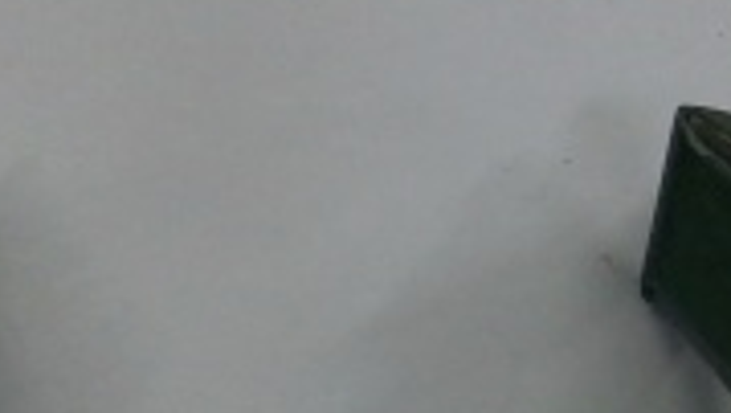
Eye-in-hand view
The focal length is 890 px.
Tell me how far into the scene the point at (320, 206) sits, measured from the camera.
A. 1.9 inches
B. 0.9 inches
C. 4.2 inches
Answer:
C
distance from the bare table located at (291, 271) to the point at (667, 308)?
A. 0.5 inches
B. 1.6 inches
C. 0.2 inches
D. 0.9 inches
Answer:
B
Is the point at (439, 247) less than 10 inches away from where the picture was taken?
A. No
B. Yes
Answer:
B
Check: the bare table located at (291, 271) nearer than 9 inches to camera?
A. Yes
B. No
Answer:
A
